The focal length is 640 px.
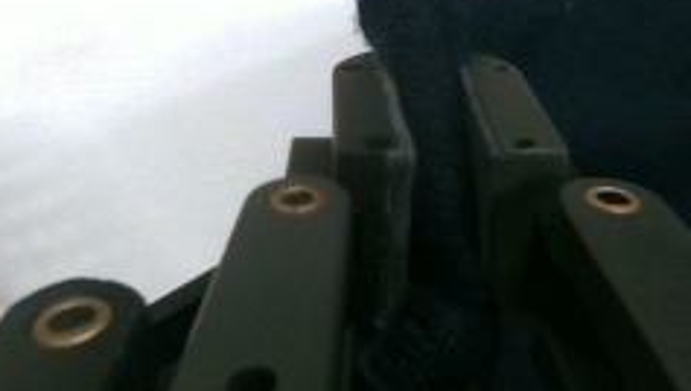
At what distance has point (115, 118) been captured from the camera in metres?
0.266

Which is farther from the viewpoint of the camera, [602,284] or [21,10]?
[21,10]

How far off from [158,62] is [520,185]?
0.748ft

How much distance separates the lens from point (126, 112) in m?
0.268

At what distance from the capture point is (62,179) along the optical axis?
25.2cm

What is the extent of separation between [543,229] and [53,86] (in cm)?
24.2

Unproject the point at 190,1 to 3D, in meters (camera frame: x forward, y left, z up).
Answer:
(0.297, 0.072, 0.091)

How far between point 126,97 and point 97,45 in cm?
3.0

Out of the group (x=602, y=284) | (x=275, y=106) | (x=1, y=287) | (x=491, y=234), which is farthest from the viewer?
(x=275, y=106)

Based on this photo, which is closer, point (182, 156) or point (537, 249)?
point (537, 249)

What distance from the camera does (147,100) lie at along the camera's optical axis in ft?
0.892

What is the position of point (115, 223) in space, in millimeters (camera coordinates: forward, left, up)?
(248, 88, -10)

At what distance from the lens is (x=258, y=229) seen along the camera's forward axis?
2.99 inches

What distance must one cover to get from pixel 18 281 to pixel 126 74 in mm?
96

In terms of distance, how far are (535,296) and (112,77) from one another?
0.234 m

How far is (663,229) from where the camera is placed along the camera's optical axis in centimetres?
7.3

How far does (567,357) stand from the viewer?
79 mm

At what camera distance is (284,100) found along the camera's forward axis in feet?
0.924

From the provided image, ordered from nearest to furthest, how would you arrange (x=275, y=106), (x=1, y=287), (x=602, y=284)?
(x=602, y=284), (x=1, y=287), (x=275, y=106)

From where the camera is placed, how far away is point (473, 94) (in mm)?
103

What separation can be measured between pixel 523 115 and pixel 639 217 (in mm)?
27

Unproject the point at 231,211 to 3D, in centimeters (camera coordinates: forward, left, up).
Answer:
(25.6, 4.5, -0.6)
